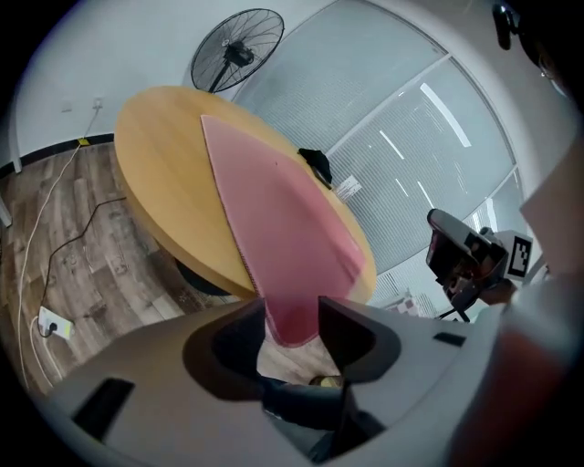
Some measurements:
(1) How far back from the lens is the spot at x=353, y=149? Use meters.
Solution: Around 0.816 m.
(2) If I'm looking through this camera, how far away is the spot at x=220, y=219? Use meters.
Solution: Roughly 0.116 m.
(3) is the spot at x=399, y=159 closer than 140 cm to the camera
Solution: yes
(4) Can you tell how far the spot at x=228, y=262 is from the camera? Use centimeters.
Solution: It's roughly 10.0 cm from the lens.
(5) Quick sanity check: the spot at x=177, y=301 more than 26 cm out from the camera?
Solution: yes
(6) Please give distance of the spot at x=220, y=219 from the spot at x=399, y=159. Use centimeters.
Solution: About 112.3 cm apart.
